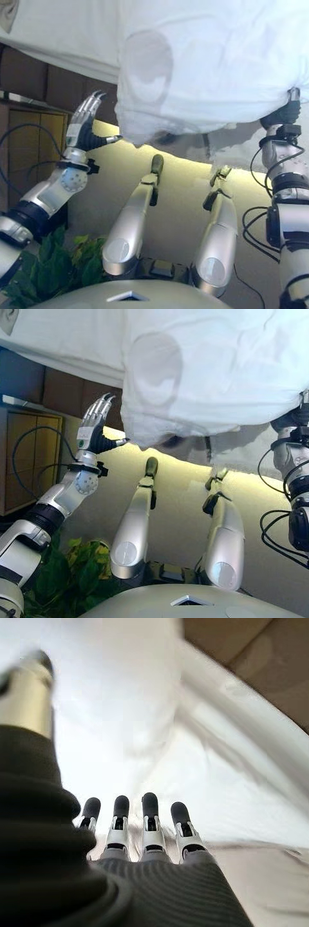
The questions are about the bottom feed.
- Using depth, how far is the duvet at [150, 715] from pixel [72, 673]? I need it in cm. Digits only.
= 14.5
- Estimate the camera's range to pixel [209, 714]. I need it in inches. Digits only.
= 14.0
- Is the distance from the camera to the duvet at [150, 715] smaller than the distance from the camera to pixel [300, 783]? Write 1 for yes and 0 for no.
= 1
